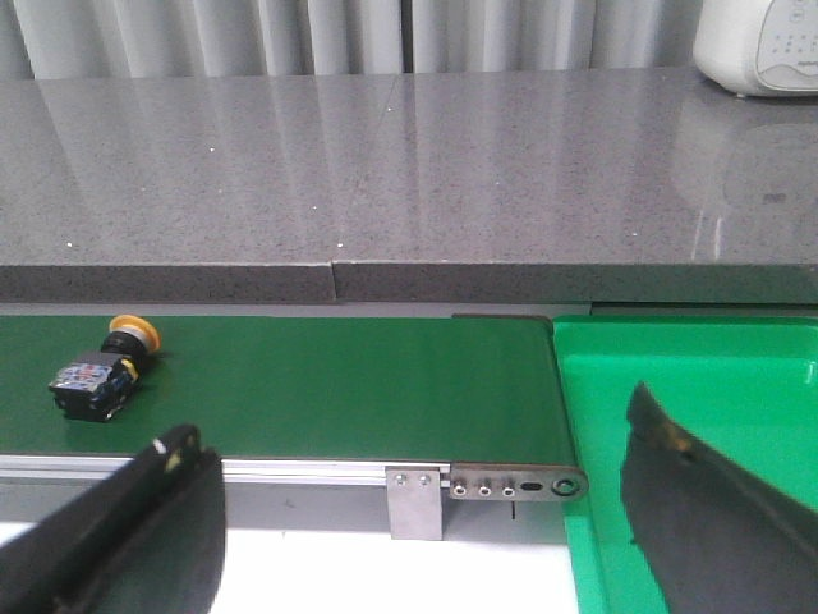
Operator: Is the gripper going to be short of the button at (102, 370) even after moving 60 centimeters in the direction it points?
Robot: no
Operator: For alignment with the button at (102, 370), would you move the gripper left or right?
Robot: left
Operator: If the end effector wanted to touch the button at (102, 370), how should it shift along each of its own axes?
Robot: left 20.7 centimeters, down 12.7 centimeters and forward 27.9 centimeters
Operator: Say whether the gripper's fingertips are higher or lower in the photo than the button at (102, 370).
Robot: lower
